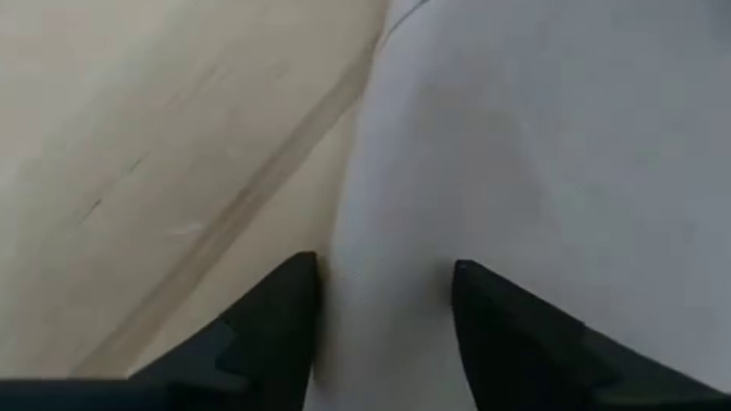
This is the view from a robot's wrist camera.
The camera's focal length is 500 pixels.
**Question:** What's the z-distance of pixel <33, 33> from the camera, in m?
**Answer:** 0.097 m

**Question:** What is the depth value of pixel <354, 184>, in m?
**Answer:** 0.107 m

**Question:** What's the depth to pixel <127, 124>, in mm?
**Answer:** 100 mm

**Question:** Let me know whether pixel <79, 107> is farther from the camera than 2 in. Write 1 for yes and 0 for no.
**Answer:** 1

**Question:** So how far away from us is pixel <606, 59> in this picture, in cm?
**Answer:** 11.9 cm

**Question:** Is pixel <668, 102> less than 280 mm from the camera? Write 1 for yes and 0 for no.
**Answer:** 1

